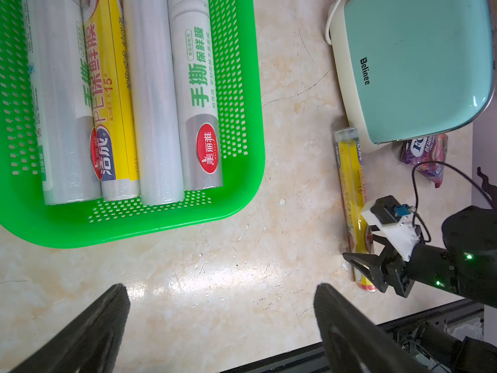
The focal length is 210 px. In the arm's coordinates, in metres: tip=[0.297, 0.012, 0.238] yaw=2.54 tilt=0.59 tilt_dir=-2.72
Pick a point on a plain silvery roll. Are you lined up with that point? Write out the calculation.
Plain silvery roll: pixel (153, 112)
Spot straight below the gripper: (169, 219)
Offset right in the picture ≈ -0.024 m
Offset up in the picture ≈ 0.120 m
Picture right, in the arm's axes = (cos(yaw), sin(yaw)) = (cos(2.54), sin(2.54)) = (-0.824, 0.566)
Picture up, in the arm's axes = (-sin(yaw), cos(yaw)) = (-0.566, -0.824)
Move = offset right · picture right + offset up · picture up = -0.024 · (-0.824, 0.566) + 0.120 · (-0.566, -0.824) = (-0.048, -0.112) m
New position = tip + move = (0.297, 0.012) + (-0.048, -0.112) = (0.249, -0.100) m
Length of the move = √((-0.048)² + (-0.112)²) = 0.122 m
Lined up (within 0.02 m)? 0.122 ≥ 0.02, so no
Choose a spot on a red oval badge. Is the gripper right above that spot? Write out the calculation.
Red oval badge: pixel (207, 148)
Spot straight below the gripper: (169, 219)
Offset right in the picture ≈ 0.033 m
Offset up in the picture ≈ 0.086 m
Picture right, in the arm's axes = (cos(yaw), sin(yaw)) = (cos(2.54), sin(2.54)) = (-0.824, 0.566)
Picture up, in the arm's axes = (-sin(yaw), cos(yaw)) = (-0.566, -0.824)
Move = offset right · picture right + offset up · picture up = 0.033 · (-0.824, 0.566) + 0.086 · (-0.566, -0.824) = (-0.076, -0.052) m
New position = tip + move = (0.297, 0.012) + (-0.076, -0.052) = (0.221, -0.040) m
Length of the move = √((-0.076)² + (-0.052)²) = 0.092 m
Lined up (within 0.02 m)? 0.092 ≥ 0.02, so no
